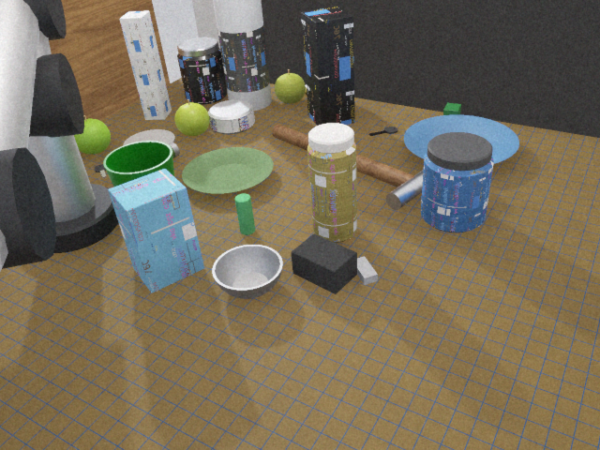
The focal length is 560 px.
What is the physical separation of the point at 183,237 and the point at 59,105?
21.6 cm

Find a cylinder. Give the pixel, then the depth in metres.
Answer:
(245, 214), 0.752 metres

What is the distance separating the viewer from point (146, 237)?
25.50 inches

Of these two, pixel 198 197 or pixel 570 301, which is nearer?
pixel 570 301

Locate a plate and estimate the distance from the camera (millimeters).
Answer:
[227, 170], 917 millimeters

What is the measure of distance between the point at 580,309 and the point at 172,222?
0.475 meters

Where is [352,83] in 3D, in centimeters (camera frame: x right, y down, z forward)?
(9.4, -25.2, 98.8)

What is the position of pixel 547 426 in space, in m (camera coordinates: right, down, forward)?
(0.225, 0.183, 0.502)

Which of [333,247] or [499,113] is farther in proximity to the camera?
[499,113]

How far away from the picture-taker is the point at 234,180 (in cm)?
88.9

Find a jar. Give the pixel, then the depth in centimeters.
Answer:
(202,70), 110.8 centimeters

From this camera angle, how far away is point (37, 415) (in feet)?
1.819

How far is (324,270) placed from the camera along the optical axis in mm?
652

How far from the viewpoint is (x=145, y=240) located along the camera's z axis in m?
0.649

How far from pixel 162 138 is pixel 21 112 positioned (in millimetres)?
474

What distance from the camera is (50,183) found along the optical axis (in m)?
0.735

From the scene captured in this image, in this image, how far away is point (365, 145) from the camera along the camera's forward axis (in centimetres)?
96.0

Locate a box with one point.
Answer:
(324, 263)

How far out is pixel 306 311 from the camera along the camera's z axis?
25.34 inches

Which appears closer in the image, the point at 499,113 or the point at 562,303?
the point at 562,303

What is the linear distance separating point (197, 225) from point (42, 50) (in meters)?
0.298
